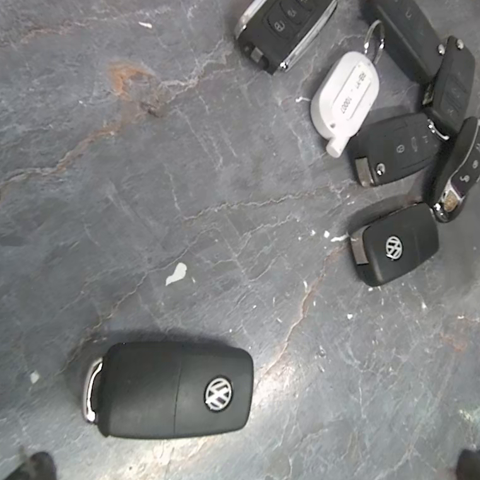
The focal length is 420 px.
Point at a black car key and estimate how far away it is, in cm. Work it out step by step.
Location: (163, 390)
Edge pixels: (84, 390), (251, 390)
Apparent span = 251 − 84 = 167 px
Physical span ≈ 6.6 cm
Distance from the camera = focal length × physical span / apparent span = 420 × 6.6 / 167 = 16.6 cm
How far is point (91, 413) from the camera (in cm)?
15.7
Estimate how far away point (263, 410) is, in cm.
20.3
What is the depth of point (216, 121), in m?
0.204
